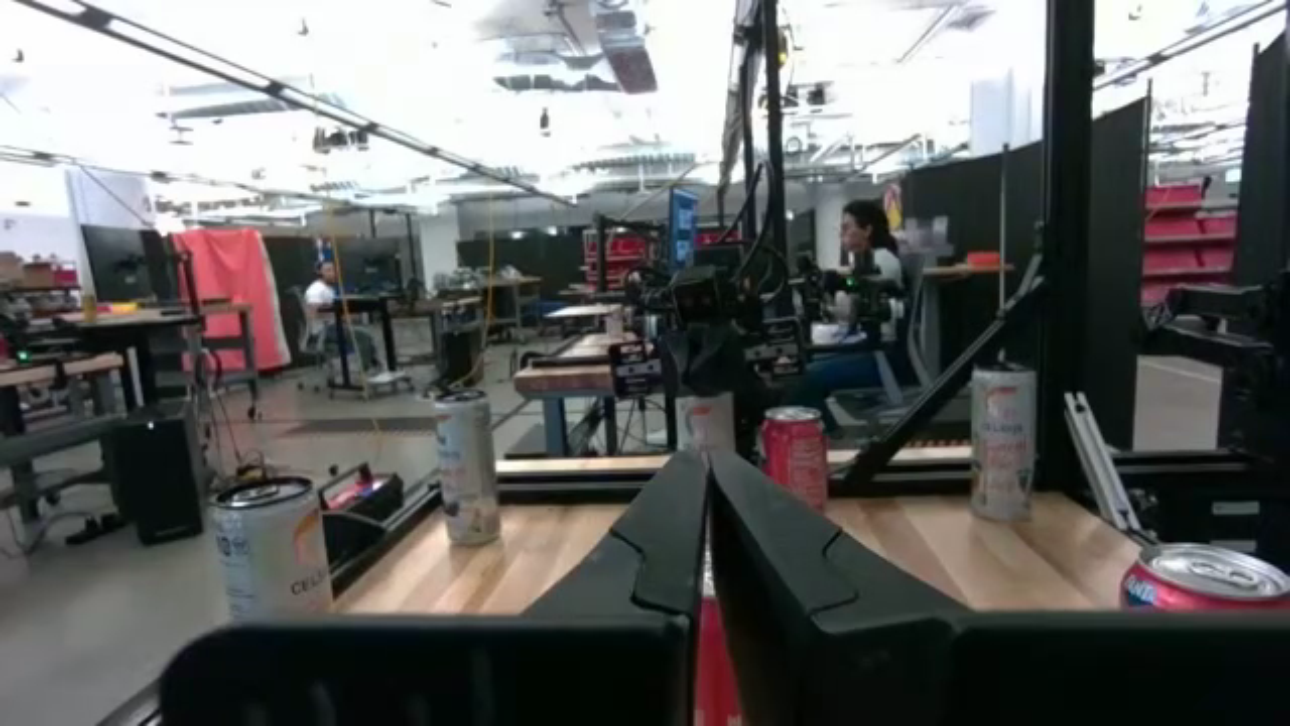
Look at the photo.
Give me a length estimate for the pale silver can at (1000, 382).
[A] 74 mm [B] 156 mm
B
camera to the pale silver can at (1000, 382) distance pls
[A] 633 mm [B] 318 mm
A
